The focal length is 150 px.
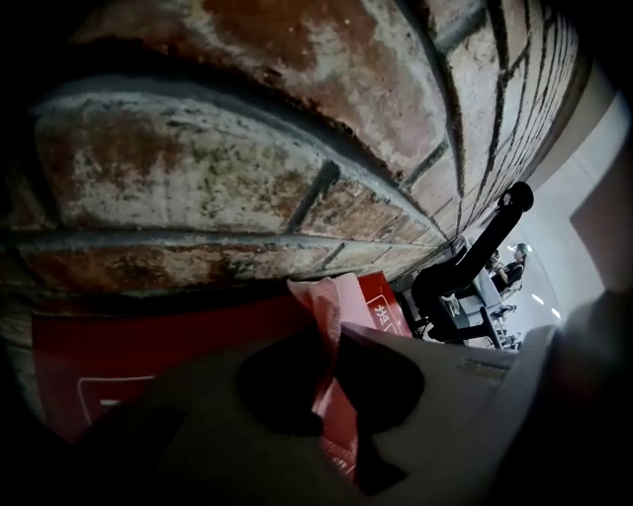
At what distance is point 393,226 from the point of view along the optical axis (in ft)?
0.49

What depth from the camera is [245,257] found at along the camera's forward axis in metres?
0.09

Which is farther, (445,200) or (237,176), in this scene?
(445,200)

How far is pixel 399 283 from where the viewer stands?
140.7 cm

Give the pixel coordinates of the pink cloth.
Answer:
[335, 301]

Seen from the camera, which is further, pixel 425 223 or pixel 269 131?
pixel 425 223

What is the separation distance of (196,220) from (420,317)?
47.26 inches

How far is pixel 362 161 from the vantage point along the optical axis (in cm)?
6.4

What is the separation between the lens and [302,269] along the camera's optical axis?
0.14 meters

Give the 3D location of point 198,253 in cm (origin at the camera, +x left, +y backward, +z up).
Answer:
(6.6, -6.8, -0.1)

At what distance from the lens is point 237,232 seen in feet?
0.23

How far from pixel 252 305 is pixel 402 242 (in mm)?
227

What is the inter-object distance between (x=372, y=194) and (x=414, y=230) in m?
0.16

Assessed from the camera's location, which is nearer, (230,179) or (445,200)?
(230,179)

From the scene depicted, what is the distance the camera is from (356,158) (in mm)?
61

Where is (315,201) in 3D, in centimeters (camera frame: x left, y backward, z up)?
(0.2, -7.5, 2.6)

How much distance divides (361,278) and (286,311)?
0.11m

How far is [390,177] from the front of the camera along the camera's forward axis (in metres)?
0.08
